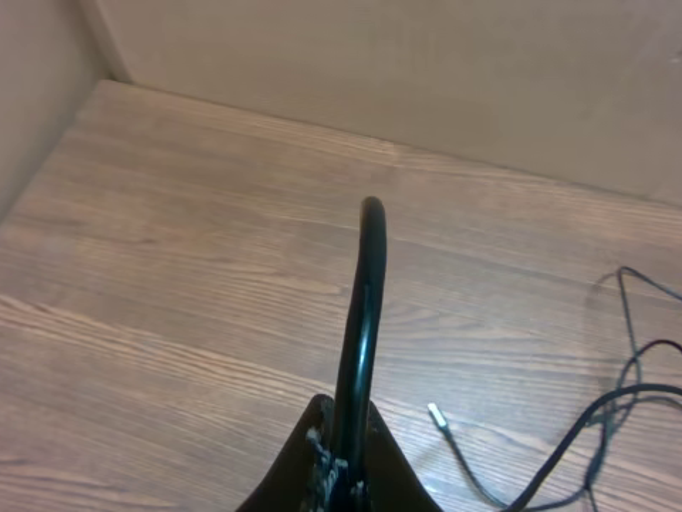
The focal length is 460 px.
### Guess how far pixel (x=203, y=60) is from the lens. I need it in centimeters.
67.6 cm

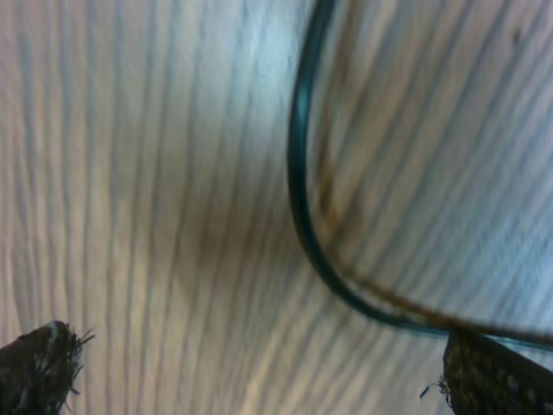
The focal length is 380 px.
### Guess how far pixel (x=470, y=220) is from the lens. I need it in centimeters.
12.8 cm

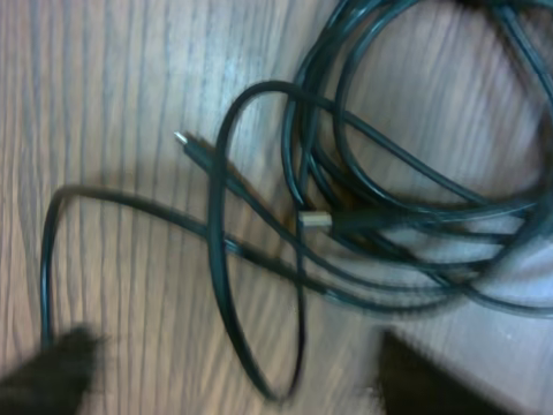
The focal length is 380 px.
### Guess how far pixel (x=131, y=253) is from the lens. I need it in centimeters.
19.7 cm

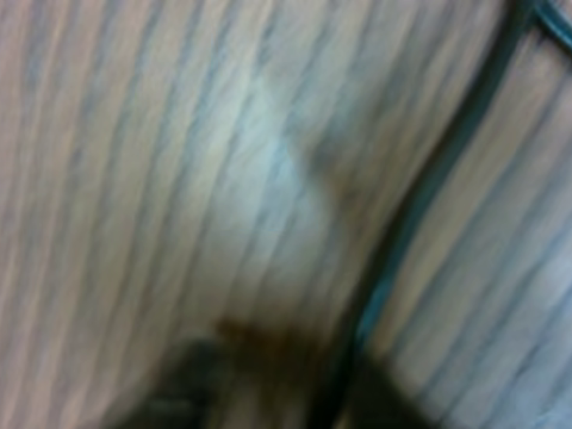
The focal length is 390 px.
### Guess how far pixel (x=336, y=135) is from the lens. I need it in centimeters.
9.6 cm

